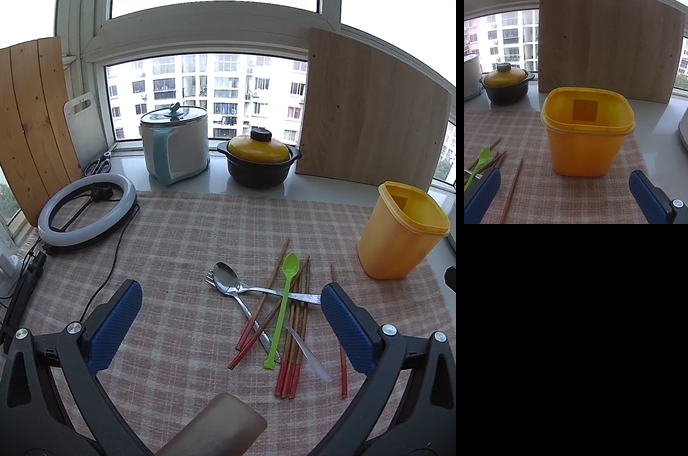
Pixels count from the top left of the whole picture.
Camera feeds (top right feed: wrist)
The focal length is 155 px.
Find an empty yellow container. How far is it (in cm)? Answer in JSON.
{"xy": [587, 134], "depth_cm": 20.6}
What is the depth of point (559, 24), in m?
0.435
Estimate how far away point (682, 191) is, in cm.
25.5
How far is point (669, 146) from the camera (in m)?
0.369
